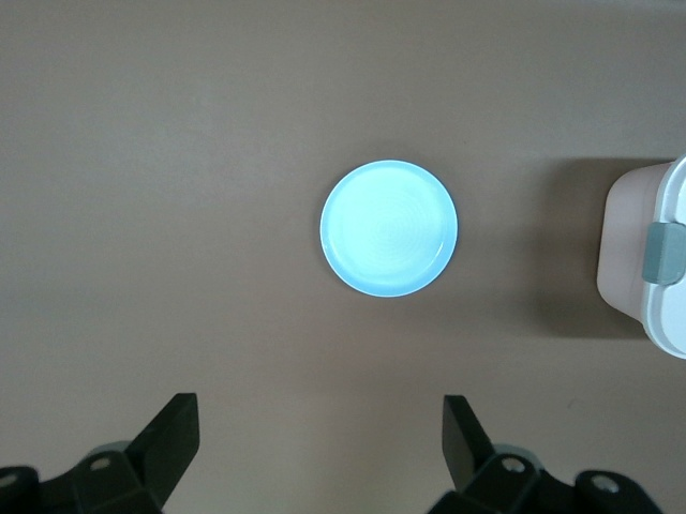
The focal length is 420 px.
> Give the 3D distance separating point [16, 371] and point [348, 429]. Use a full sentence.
A string stretched from point [16, 371] to point [348, 429] would measure 50.2 cm.
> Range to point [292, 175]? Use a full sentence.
Seen from the camera, point [292, 175] lies at a depth of 57.0 cm.
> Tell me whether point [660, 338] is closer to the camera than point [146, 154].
yes
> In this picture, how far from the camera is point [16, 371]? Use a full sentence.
In this image, the depth of point [16, 371] is roughly 61.1 cm.
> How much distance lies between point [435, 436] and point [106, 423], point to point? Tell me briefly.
As the crow flies, point [435, 436] to point [106, 423] is 50.1 cm.
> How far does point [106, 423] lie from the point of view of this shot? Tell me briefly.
Point [106, 423] lies at roughly 62.6 cm from the camera.
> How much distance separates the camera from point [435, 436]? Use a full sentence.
In this image, the depth of point [435, 436] is roughly 63.2 cm.
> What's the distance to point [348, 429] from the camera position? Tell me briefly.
The depth at point [348, 429] is 63.0 cm.
